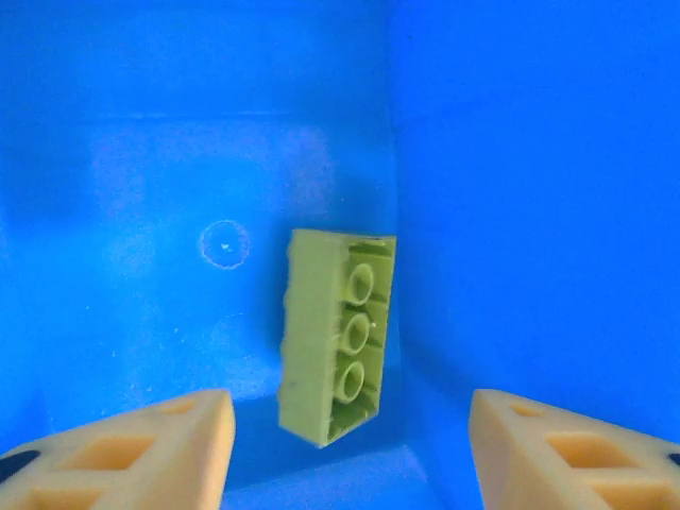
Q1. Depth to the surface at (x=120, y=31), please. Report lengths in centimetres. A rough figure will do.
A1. 12

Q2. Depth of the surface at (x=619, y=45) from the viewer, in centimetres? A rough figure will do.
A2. 7

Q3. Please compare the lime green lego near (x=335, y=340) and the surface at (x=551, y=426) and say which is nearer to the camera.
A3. surface at (x=551, y=426)

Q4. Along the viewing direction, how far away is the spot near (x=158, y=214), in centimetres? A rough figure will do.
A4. 13

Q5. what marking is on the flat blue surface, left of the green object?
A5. There's a small round ring mark with a pale spot in its center.

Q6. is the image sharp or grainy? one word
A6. Grainy

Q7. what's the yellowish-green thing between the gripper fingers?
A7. It's a toy building brick, like a Lego, lying on its side.

